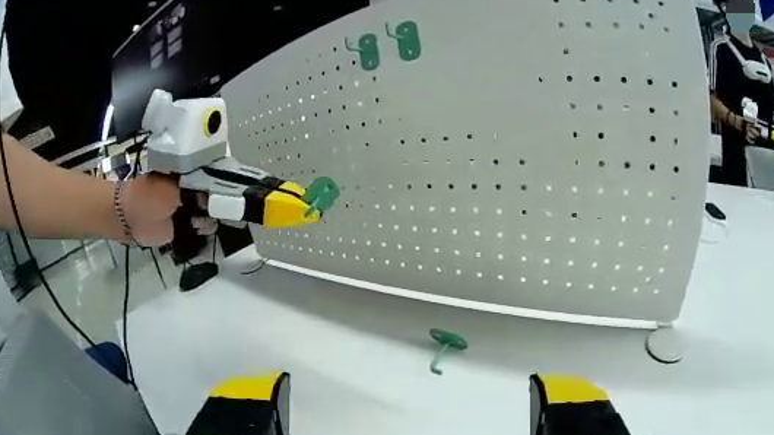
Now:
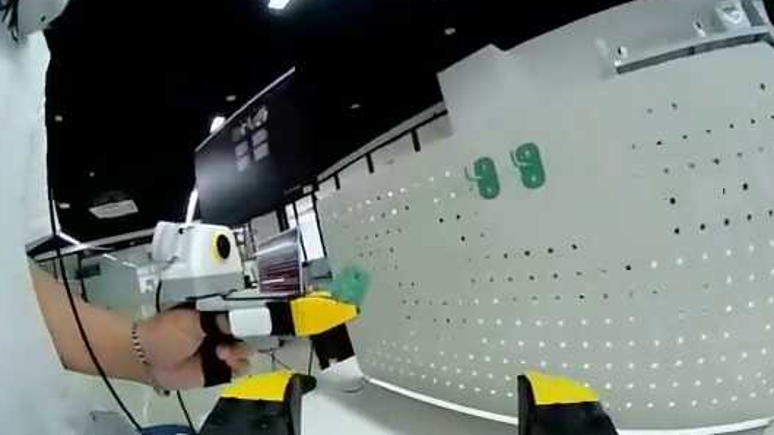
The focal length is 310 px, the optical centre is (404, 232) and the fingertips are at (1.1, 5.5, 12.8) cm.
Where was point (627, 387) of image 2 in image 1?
[519, 280]
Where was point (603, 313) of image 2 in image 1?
[495, 203]
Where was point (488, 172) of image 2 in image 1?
[370, 46]
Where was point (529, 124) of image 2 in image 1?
[414, 6]
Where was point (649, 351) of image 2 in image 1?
[540, 245]
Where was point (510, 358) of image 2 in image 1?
[404, 243]
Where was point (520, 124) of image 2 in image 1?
[406, 6]
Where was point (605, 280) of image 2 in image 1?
[497, 172]
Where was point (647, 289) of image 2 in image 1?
[540, 185]
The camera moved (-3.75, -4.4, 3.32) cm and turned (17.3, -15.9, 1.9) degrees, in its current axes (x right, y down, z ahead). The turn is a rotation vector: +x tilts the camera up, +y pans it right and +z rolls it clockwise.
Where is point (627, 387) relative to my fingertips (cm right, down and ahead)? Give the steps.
Same point in image 1: (519, 280)
Lens distortion: too large to triangulate
Estimated depth ≈ 22.6 cm
Right of the camera ≈ 22.9 cm
Down from the camera ≈ 16.0 cm
From the fingertips = (right, down, depth) - fingertips = (22.9, 16.0, 22.6) - (1.1, 5.5, 12.8) = (21.8, 10.5, 9.8) cm
Is that point where the fingertips would close? no
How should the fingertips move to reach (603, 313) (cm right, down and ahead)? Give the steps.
Same point in image 1: (495, 203)
Lens distortion: too large to triangulate
Estimated depth ≈ 24.5 cm
Right of the camera ≈ 19.2 cm
Down from the camera ≈ 7.8 cm
From the fingertips = (right, down, depth) - fingertips = (19.2, 7.8, 24.5) - (1.1, 5.5, 12.8) = (18.1, 2.3, 11.7) cm
Is that point where the fingertips would close? no
